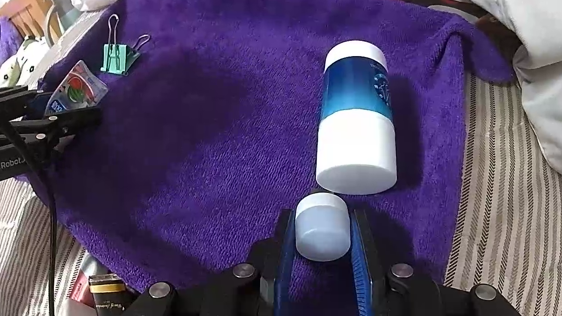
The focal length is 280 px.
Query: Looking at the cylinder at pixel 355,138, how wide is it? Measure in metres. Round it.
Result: 0.03 m
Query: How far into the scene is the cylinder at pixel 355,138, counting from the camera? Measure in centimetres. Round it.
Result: 11 cm
